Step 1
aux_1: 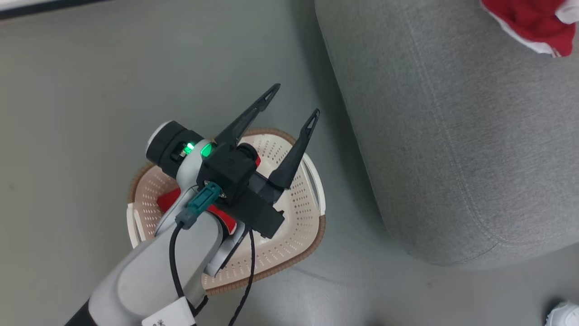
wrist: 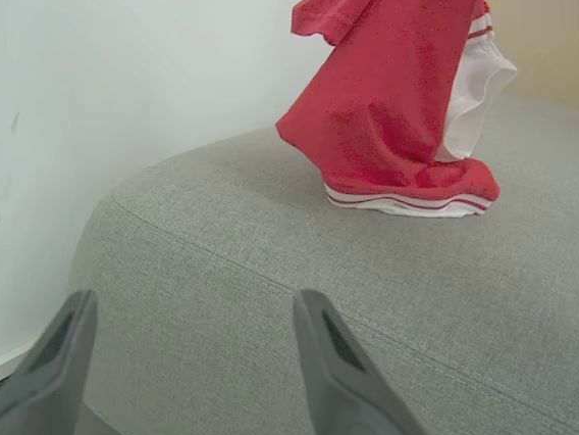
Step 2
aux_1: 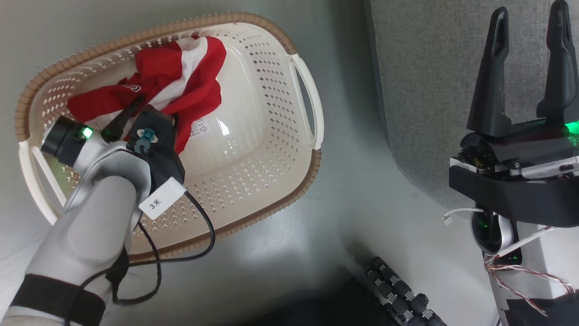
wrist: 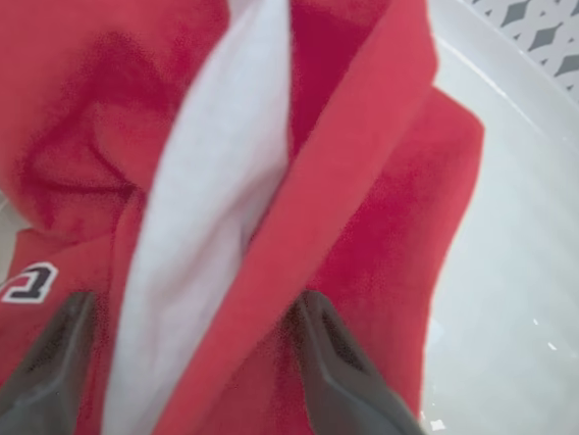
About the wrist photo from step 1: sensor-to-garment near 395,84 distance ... 37.2 centimeters
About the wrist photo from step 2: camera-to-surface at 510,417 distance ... 18.4 centimeters
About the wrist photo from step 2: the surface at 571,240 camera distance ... 20.2 centimeters
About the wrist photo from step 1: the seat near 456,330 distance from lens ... 32.8 centimeters
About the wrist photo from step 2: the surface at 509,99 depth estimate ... 19.9 centimeters
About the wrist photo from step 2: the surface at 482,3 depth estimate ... 18.7 centimeters
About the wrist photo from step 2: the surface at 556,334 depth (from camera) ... 19.6 centimeters
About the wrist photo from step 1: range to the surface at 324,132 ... 38.6 centimeters
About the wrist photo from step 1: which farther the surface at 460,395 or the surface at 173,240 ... the surface at 173,240
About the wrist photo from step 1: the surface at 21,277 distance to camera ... 51.9 centimeters
